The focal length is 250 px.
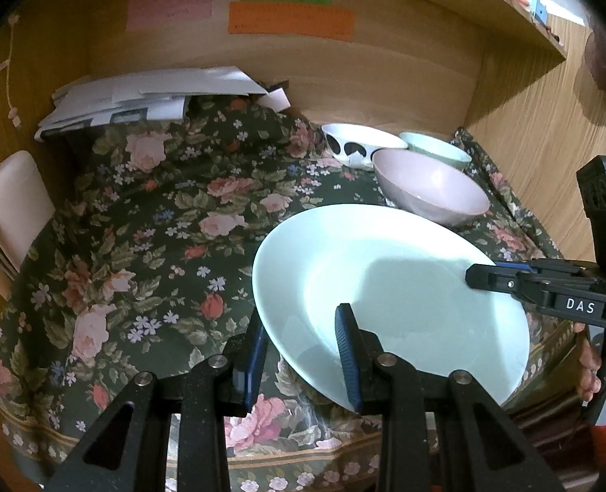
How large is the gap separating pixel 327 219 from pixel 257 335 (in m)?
0.114

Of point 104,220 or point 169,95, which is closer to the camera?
point 169,95

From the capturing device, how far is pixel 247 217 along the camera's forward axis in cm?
26.7

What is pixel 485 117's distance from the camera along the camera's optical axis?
387 millimetres

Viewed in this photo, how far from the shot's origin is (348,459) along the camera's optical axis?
11.6 centimetres

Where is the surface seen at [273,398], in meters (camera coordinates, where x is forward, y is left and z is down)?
(0.140, 0.019, 0.098)

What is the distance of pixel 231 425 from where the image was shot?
0.412 feet

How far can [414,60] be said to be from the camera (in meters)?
0.351

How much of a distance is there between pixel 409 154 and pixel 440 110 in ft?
0.822

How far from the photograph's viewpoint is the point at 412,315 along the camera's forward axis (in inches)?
5.60

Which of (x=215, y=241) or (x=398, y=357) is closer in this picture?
(x=398, y=357)

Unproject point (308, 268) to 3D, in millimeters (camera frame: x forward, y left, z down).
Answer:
(159, -4, 14)

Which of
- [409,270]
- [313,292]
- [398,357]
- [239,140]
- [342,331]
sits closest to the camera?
[398,357]

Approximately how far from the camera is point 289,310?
12.3cm

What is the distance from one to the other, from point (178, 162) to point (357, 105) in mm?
336

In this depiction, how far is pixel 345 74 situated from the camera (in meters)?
0.370

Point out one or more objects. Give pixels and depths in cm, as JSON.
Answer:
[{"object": "floral-clothed table", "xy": [138, 238], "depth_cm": 22.4}]

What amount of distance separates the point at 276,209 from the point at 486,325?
235 millimetres
